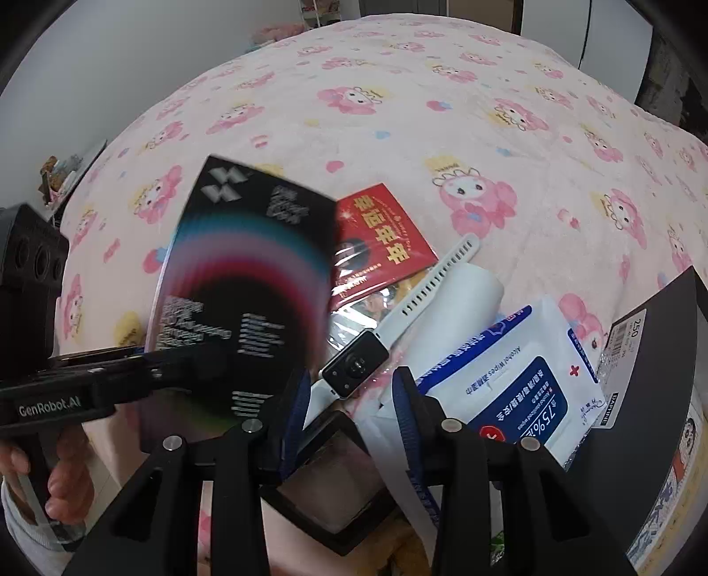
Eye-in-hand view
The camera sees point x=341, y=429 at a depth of 142 millimeters.
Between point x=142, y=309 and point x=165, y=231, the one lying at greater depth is point x=165, y=231.
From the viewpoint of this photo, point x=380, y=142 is 245 millimeters away.
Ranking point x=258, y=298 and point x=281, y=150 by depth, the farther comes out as point x=281, y=150.
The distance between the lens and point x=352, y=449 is 143 millimeters.
